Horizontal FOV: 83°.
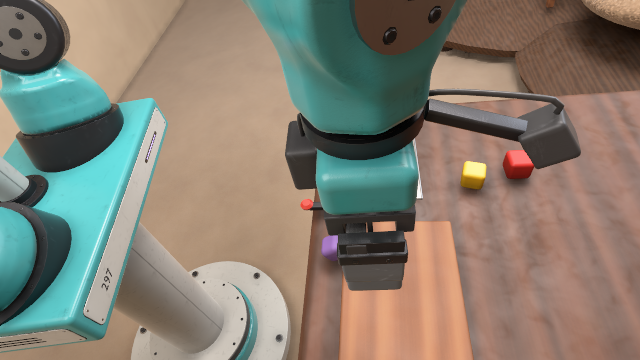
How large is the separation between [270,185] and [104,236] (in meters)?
1.12

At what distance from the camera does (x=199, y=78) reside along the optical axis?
2.35 m

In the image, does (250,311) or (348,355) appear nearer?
(348,355)

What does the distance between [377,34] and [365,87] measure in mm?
23

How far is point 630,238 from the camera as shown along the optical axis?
46.4 centimetres

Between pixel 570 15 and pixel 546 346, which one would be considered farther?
pixel 570 15

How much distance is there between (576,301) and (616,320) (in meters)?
0.04

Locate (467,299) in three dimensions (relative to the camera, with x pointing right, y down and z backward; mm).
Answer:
(182, 147, -446)

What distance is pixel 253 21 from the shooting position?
2752 mm

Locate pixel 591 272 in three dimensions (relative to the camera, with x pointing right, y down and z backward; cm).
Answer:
(33.3, 11.4, -44.4)

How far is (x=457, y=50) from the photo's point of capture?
2120mm

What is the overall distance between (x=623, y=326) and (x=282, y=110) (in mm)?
1779

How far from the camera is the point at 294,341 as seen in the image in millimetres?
1206

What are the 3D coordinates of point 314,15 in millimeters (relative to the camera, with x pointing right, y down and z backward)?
(-2, -53, -116)

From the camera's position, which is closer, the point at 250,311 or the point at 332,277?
the point at 332,277

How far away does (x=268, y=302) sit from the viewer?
1.26 meters

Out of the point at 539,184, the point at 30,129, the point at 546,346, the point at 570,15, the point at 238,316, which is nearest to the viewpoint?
the point at 546,346

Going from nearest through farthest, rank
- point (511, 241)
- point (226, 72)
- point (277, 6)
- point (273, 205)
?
point (277, 6)
point (511, 241)
point (273, 205)
point (226, 72)

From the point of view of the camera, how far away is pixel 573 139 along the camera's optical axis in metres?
0.18

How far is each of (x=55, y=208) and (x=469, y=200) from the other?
0.66 m

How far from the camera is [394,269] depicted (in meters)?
0.23

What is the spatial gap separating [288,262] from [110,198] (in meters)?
0.88

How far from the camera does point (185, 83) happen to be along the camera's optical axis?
2333mm
